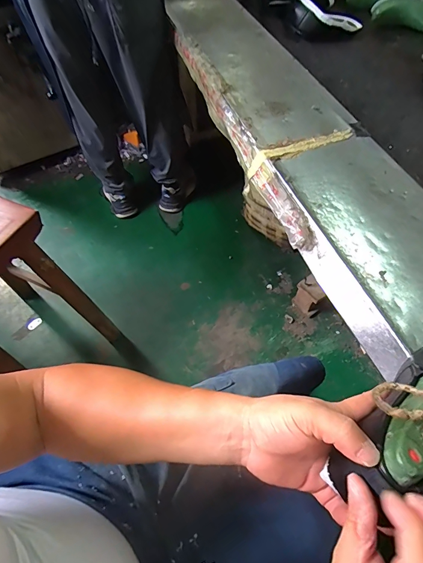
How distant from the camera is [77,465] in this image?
1.476ft

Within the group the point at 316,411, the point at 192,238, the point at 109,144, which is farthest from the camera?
the point at 192,238

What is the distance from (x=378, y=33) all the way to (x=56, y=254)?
1348 millimetres

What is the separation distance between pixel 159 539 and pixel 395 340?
396 mm

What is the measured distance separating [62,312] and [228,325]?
0.602 m

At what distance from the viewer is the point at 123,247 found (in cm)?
142.2

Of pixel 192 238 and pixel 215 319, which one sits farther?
pixel 192 238

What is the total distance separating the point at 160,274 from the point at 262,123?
78.0 cm

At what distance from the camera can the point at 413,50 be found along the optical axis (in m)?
0.965

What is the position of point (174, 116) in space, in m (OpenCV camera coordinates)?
(-0.150, -0.682, 1.428)

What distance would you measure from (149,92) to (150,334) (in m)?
0.786

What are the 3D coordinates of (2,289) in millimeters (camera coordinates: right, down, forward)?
(-797, 31, 1338)

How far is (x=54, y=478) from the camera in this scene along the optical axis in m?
0.425

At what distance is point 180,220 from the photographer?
4.913ft

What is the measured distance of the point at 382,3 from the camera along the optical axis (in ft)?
3.395

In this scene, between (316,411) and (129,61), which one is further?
(129,61)

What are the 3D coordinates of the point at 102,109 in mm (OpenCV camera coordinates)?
(-366, -579, 1175)

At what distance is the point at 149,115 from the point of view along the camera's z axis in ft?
3.811

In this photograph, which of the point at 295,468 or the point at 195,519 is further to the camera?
the point at 195,519

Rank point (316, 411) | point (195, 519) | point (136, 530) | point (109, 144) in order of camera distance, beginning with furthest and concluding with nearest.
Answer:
point (109, 144) → point (195, 519) → point (136, 530) → point (316, 411)

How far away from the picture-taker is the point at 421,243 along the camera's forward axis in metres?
0.517

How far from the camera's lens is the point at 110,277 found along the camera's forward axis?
134.6 cm

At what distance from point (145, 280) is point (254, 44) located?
0.845 m
